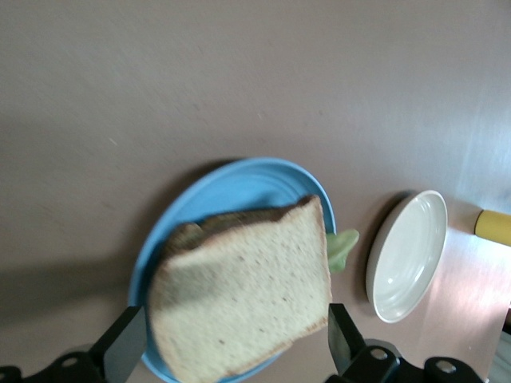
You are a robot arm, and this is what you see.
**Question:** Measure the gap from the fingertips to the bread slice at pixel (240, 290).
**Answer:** 6.5 centimeters

